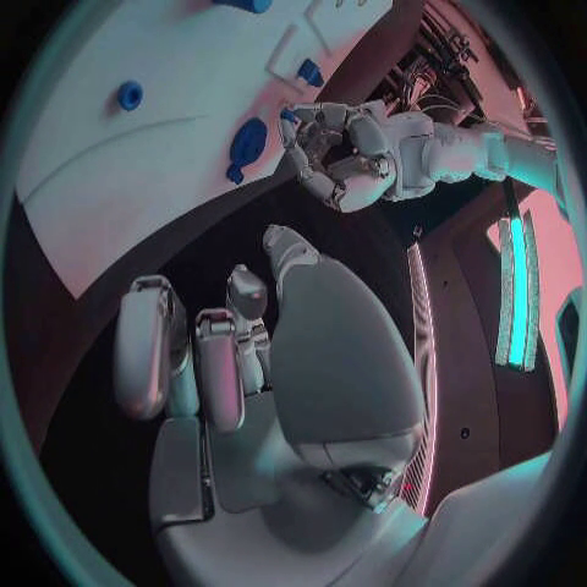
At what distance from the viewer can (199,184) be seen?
174mm

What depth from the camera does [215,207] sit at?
10.03 inches

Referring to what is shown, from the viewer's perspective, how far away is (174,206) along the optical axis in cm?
15.9

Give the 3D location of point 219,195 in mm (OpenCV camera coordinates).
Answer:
(-112, -125, 233)

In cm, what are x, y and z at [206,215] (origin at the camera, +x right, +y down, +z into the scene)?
(-14.0, -10.4, 24.6)

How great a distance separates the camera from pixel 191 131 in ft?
0.36

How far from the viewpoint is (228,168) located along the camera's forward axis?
7.86 inches

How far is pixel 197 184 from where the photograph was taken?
6.71 inches

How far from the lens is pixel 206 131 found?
12.3 cm

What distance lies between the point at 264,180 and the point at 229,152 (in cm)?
18.2

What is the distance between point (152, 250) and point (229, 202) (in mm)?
160

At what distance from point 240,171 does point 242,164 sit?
0.01 meters

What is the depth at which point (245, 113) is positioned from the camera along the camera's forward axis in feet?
0.47

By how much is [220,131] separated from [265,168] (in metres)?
0.18

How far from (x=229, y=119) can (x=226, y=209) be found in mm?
177

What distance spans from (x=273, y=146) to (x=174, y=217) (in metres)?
0.20

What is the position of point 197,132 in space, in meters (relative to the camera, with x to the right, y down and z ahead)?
(-0.088, -0.123, 0.115)

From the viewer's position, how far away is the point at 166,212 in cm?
15.4
